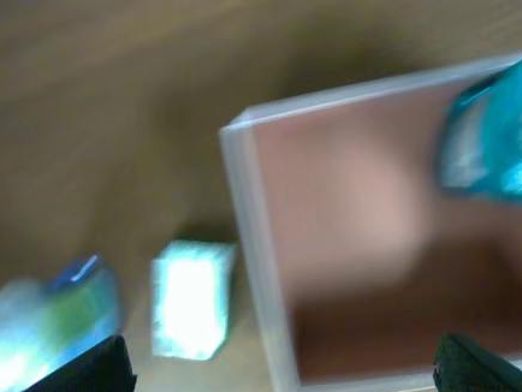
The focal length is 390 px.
In this image, is the container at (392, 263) less than 600 mm from the tips of the fingers? -> yes
